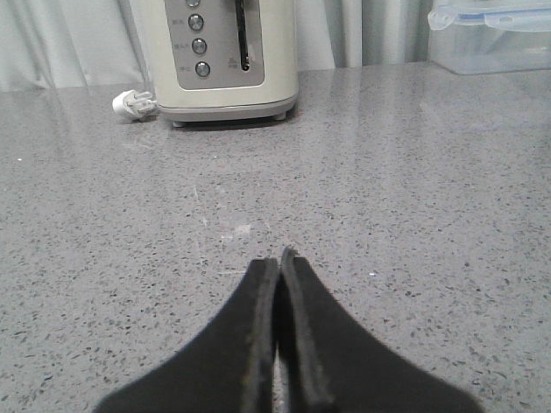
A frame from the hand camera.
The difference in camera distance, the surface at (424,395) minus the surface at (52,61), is -583 millimetres.
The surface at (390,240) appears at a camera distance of 252 millimetres.
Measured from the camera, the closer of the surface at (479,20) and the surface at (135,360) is the surface at (135,360).
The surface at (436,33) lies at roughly 595 millimetres from the camera.
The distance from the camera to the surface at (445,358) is 179 millimetres.
